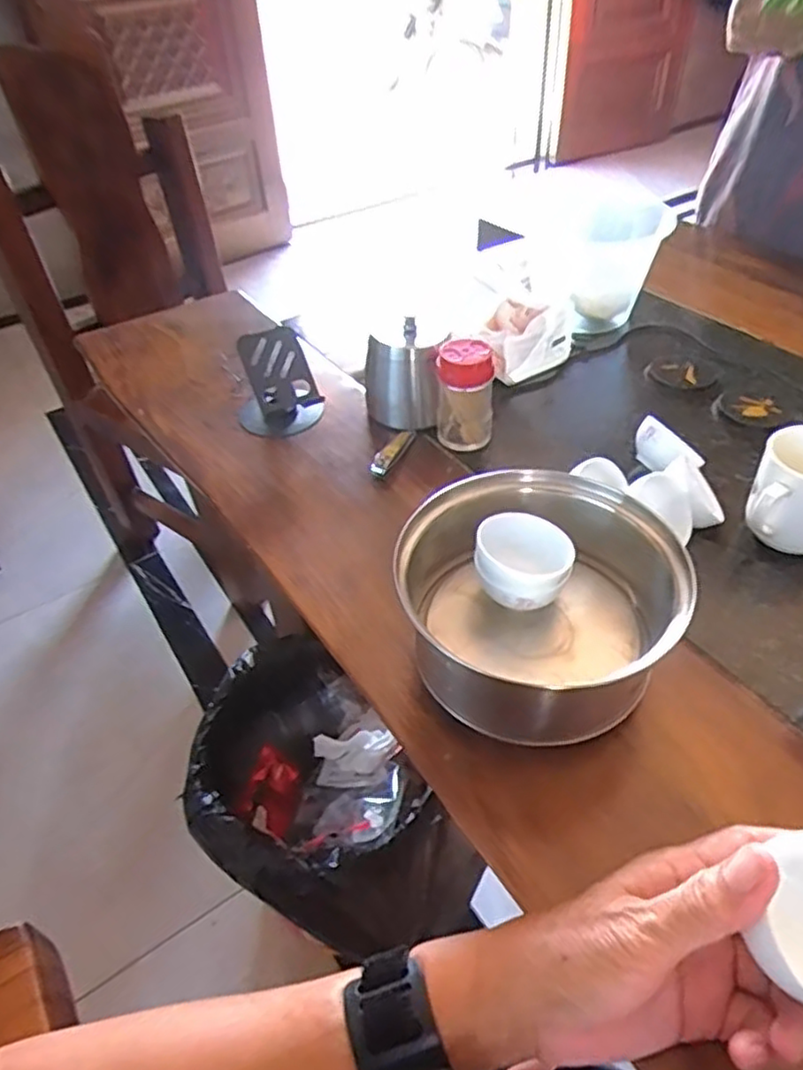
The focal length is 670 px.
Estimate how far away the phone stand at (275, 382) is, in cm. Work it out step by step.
Endpoints: (280, 326), (280, 437)
Actual span: about 10.7 cm
Span in pixels = 437 - 326 = 111 px
Distance = focal length * actual span / span in pixels = 670 * 10.7 / 111 = 64.6 cm
